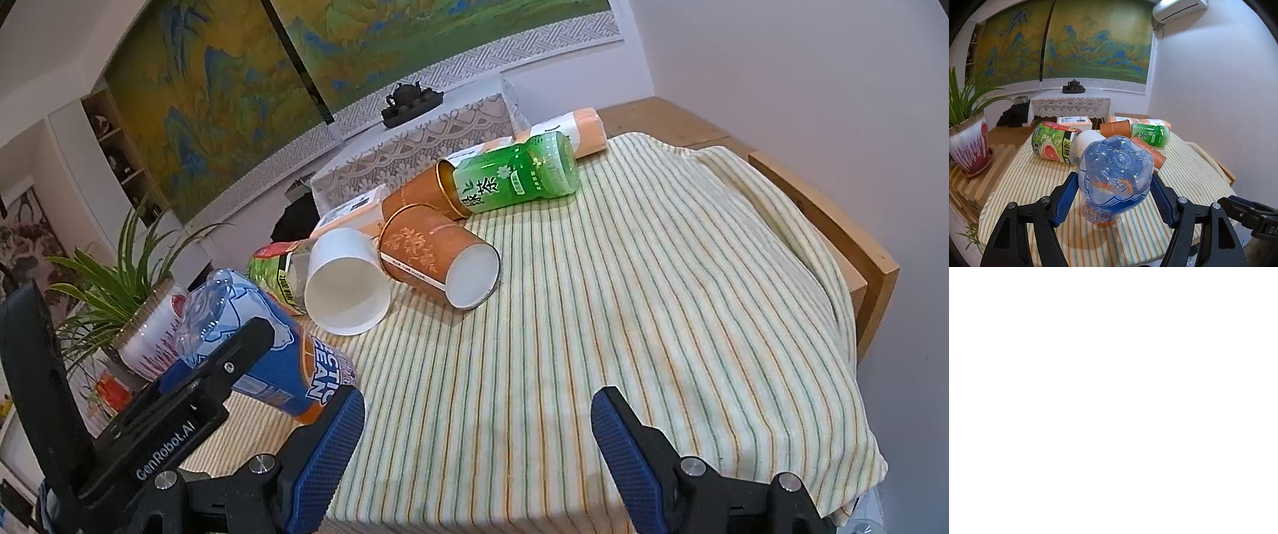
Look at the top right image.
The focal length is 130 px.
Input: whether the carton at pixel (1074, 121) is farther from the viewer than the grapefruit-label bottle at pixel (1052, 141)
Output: Yep
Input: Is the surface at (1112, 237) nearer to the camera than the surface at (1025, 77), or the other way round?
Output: Pretty sure it's the surface at (1112, 237).
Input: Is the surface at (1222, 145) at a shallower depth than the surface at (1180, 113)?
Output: Yep
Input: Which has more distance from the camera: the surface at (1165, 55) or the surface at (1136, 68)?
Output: I think the surface at (1136, 68).
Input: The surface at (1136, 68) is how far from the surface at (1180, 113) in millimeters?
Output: Somewhere around 906 mm.
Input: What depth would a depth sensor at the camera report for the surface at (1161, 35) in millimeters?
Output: Its depth is about 1224 mm.
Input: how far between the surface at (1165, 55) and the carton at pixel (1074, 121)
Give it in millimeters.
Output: roughly 1574 mm
